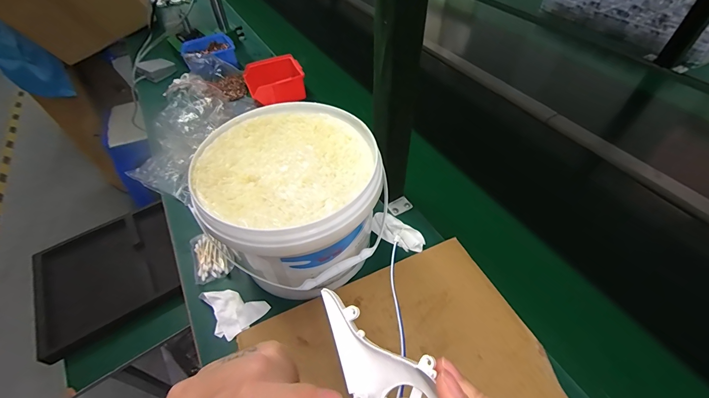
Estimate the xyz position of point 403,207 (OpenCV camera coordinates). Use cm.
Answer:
(8.8, 1.5, 57.6)

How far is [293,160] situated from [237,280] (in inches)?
8.79

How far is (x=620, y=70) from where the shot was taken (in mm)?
996

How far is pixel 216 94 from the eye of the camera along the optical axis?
2.556 feet

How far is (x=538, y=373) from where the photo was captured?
15.44 inches

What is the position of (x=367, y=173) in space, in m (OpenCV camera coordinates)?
(0.016, -0.032, 0.400)

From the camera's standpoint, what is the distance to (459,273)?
0.473m

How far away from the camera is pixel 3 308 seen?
4.588ft

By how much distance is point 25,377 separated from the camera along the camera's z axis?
121.0 cm

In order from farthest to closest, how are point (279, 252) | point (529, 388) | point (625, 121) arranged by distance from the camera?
point (625, 121), point (529, 388), point (279, 252)

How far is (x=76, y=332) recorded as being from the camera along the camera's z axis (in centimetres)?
66.9

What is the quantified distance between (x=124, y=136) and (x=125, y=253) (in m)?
0.664

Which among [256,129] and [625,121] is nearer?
[256,129]

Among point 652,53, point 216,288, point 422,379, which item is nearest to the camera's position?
point 422,379

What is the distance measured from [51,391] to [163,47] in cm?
132.7

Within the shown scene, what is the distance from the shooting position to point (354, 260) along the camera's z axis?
41.2cm

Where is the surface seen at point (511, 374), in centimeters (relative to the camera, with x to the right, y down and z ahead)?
(19.2, 21.4, 39.3)

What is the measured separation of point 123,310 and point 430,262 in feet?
2.218

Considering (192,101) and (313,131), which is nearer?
(313,131)

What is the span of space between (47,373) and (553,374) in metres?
1.689

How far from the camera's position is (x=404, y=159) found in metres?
0.511

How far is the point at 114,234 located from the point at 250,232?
0.750 m

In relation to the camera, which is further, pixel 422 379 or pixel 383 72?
pixel 383 72
